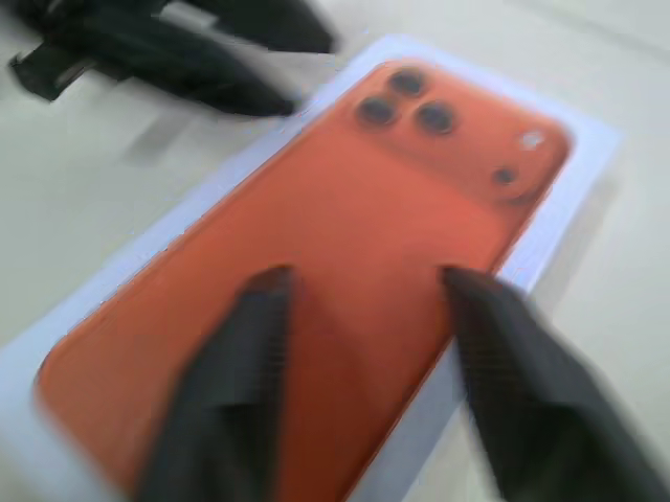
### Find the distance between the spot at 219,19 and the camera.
That's 6.2 inches.

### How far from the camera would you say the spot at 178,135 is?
Maybe 6.8 inches.

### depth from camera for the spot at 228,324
Around 2.8 inches.

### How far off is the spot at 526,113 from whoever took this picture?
Roughly 6.0 inches from the viewpoint.

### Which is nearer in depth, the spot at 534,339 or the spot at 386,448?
That's the spot at 534,339.

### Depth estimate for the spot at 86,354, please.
Roughly 3.7 inches.

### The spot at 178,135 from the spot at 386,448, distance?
About 5.7 inches, straight-line.

